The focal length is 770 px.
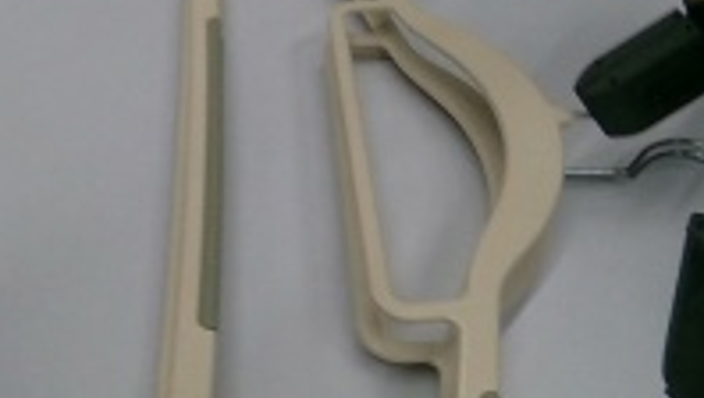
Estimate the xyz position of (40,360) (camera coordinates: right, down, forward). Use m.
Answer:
(-0.090, 0.047, 0.212)

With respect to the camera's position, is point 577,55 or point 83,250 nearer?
point 83,250

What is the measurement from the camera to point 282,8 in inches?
13.62

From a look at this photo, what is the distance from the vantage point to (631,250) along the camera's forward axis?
0.27 metres

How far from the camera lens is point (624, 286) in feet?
0.86

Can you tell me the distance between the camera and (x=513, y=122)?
0.934ft

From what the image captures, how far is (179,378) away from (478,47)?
0.581 ft

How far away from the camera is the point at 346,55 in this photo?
1.038 feet

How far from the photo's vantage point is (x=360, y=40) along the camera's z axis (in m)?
0.33

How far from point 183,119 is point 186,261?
69 millimetres

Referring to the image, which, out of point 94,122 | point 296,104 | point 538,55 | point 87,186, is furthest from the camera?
point 538,55

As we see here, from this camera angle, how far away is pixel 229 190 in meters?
0.27

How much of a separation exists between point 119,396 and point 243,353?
38 millimetres

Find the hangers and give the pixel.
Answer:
[197, 310]

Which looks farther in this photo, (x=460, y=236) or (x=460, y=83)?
(x=460, y=83)

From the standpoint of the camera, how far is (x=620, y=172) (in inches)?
11.66

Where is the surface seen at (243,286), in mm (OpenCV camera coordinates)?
(-35, 27, 241)

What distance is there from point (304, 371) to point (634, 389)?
9.6 centimetres
